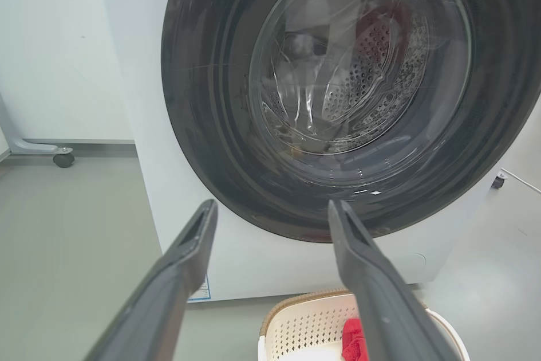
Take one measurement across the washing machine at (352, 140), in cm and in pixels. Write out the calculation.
True span ≈ 55.9 cm
Opposite edges: (135, 140), (513, 140)
Apparent span = 513 - 135 = 378 px
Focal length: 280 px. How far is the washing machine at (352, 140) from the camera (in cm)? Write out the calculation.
Depth = focal length · true span / apparent span = 280 · 55.9 / 378 = 41.4 cm
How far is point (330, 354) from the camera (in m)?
0.538
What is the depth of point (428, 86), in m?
0.412
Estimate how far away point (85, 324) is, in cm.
53.2
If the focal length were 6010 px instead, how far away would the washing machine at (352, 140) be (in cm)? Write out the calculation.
Depth = focal length · true span / apparent span = 6010 · 55.9 / 378 = 888.8 cm
